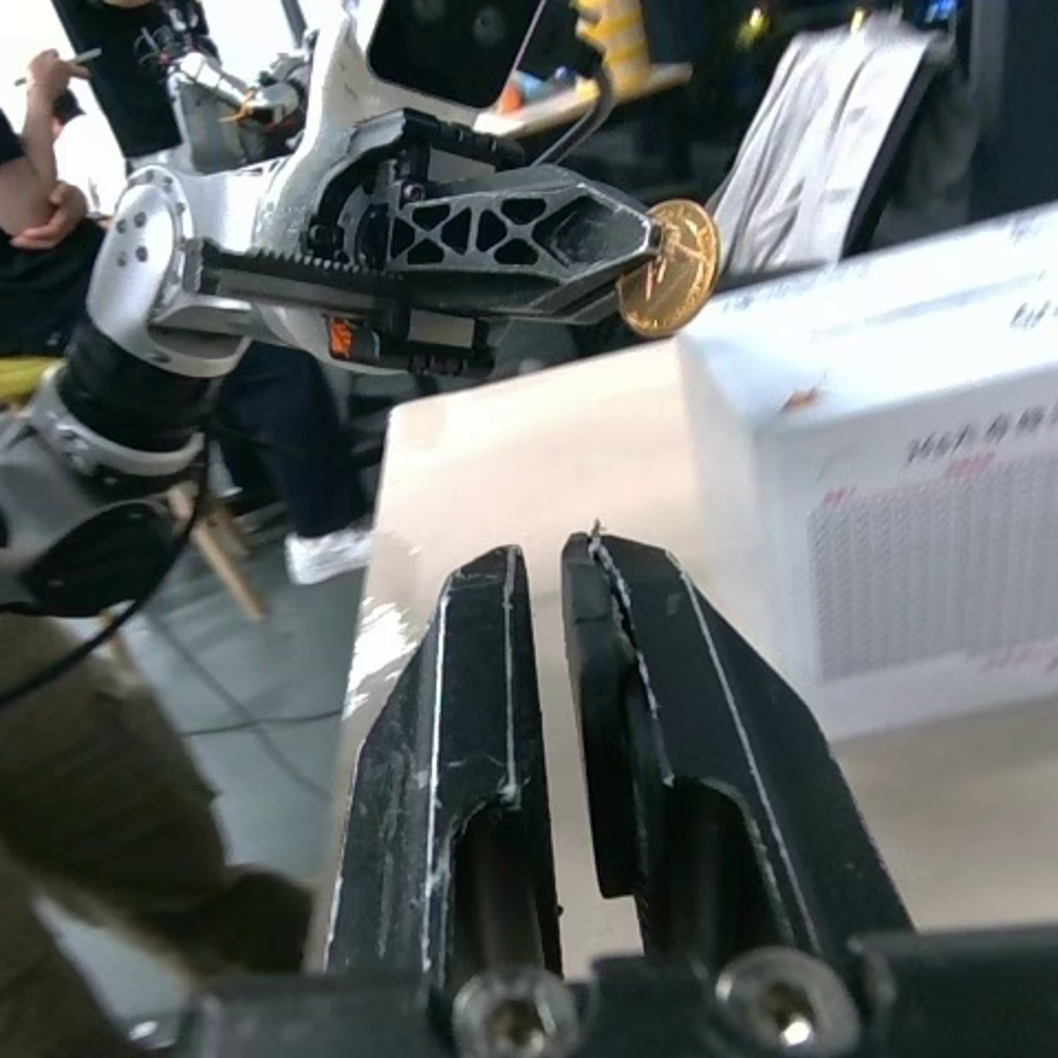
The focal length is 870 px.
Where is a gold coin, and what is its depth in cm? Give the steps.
Pixel: (660, 296)
Edges: (643, 336), (702, 205)
Apparent size = √((702 - 643)² + (336 - 205)²) = 144 px
Actual size ≈ 2.3 cm
Distance from the camera = focal length × actual size / apparent size = 870 × 2.3 / 144 = 13.9 cm
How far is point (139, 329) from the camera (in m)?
0.309
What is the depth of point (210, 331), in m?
0.315
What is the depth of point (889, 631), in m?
0.300
